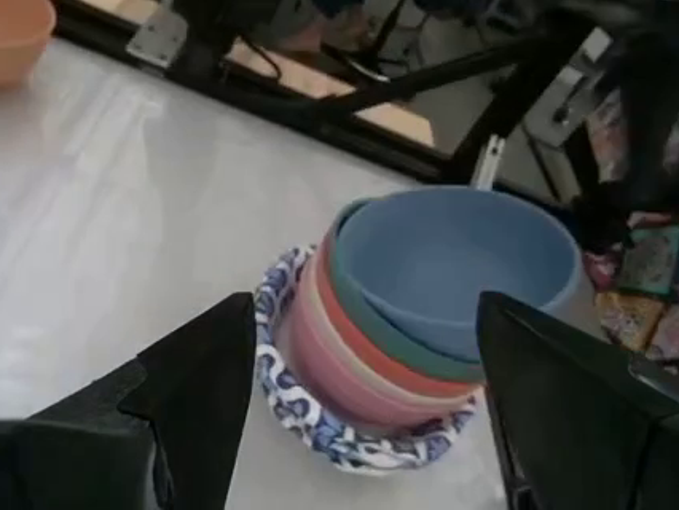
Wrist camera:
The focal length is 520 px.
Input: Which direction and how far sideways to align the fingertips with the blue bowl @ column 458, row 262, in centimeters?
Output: right by 9.6 centimeters
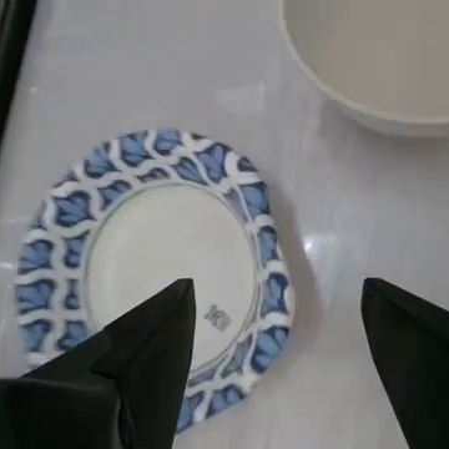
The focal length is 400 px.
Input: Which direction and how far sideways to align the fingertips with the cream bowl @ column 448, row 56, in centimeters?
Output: right by 12.2 centimeters
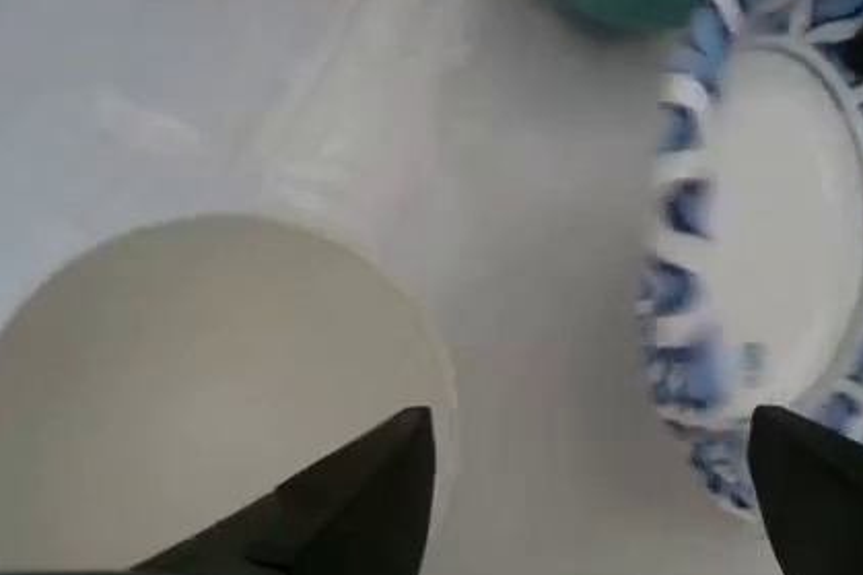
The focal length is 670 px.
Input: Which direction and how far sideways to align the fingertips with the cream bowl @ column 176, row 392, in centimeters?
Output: left by 16.3 centimeters
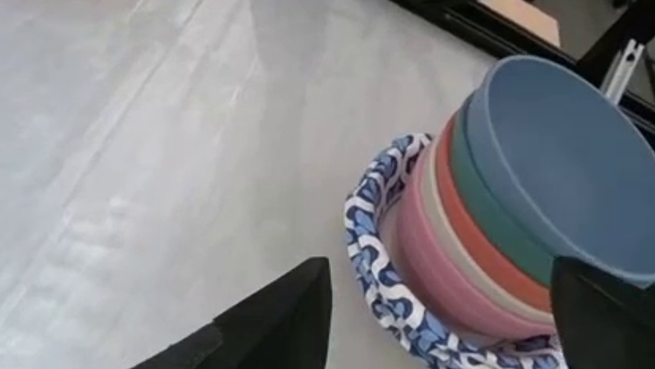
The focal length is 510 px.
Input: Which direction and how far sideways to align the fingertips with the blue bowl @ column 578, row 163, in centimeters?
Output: right by 12.1 centimeters
